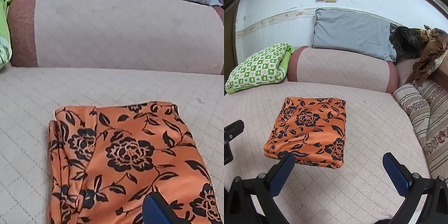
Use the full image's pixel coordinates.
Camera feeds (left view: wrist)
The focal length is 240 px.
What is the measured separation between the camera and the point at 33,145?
1.322 feet

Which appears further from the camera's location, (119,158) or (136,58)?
(136,58)

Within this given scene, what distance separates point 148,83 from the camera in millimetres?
638

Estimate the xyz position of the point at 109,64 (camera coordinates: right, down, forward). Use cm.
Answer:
(-0.4, -14.3, 70.1)

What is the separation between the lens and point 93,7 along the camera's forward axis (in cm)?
65.7

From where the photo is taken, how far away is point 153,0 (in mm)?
701

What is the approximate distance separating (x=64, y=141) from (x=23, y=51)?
0.412 m

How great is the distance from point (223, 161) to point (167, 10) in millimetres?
492

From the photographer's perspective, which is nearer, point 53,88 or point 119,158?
point 119,158

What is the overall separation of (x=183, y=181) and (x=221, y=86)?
47.6 cm

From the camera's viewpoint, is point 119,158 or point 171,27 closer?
point 119,158

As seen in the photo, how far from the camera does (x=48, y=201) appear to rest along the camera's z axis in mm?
318

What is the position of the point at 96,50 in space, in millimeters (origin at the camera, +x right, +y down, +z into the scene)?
(-40, -181, 679)

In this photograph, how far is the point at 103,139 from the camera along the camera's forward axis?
369mm

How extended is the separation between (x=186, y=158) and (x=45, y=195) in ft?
0.734

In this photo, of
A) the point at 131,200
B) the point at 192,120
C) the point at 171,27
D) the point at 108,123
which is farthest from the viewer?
the point at 171,27

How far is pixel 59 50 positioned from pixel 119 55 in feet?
0.577

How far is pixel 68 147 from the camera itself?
0.344 meters

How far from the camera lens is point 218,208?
1.136 feet

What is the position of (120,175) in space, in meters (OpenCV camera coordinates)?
(0.014, 0.087, 0.321)

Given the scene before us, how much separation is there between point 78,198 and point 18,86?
36.8cm

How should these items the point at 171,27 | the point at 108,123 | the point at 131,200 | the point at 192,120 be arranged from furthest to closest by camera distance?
1. the point at 171,27
2. the point at 192,120
3. the point at 108,123
4. the point at 131,200

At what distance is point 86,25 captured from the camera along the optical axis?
654 mm
